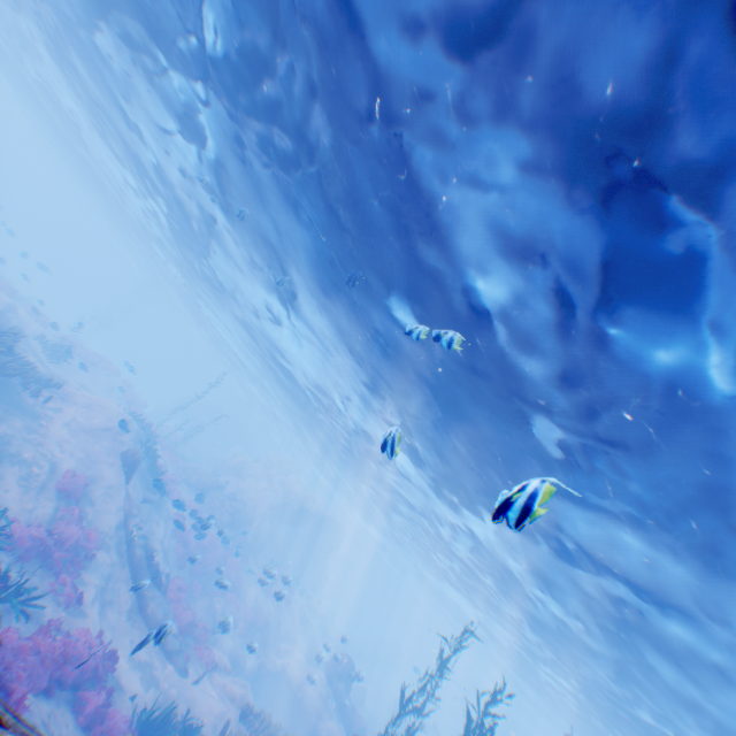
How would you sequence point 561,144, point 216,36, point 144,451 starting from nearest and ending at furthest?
point 561,144
point 216,36
point 144,451

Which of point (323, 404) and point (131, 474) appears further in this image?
point (323, 404)

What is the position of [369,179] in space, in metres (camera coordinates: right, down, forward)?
(0.04, -4.63, 9.05)

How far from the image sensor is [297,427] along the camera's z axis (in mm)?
42719

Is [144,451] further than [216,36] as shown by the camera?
Yes

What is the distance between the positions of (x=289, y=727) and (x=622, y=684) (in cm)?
1924

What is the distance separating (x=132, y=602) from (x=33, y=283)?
56921 mm

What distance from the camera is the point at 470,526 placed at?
64.2ft

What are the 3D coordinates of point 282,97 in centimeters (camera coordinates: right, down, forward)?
(-222, -700, 952)

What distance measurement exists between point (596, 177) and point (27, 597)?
16.4 metres

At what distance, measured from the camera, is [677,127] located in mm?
4559

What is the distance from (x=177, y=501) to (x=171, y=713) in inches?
245

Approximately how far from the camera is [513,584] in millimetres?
20453

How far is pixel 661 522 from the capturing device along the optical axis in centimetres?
902

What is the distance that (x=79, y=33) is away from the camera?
16.9 m

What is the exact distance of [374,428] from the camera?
21.3m

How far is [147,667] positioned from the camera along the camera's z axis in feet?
40.4

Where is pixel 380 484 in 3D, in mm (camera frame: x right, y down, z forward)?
(968, 9357, 29500)

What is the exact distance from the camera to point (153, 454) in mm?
21984

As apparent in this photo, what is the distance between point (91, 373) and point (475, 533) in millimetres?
31952

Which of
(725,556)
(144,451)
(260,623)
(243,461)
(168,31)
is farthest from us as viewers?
(243,461)

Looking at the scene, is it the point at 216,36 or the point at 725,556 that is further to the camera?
the point at 216,36

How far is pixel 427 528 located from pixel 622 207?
2576 cm
